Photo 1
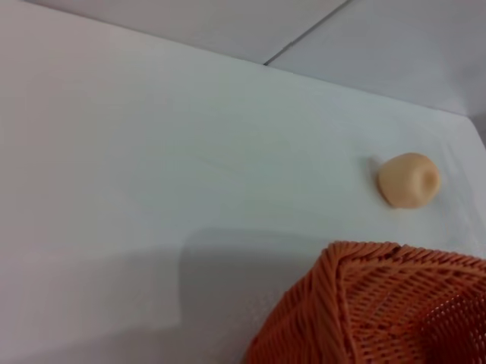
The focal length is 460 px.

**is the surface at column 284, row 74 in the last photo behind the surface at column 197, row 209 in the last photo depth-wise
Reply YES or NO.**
YES

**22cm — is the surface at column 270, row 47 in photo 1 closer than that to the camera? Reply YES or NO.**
NO

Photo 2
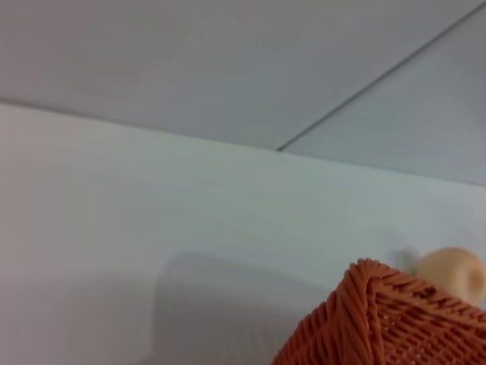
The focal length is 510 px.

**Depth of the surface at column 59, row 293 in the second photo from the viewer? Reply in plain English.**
Approximately 27cm.

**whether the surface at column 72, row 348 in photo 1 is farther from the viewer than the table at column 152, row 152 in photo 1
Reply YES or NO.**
NO

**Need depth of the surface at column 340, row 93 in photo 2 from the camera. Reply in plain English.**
Roughly 39cm.

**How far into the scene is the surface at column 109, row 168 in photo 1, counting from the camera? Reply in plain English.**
Close to 30cm.

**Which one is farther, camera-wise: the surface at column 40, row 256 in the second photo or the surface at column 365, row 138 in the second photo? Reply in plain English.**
The surface at column 365, row 138 in the second photo, it's more distant.

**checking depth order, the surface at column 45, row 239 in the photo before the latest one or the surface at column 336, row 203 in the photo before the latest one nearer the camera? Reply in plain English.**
The surface at column 45, row 239 in the photo before the latest one sits closer.

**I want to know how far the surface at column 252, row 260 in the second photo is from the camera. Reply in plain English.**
It's roughly 36cm from the lens.

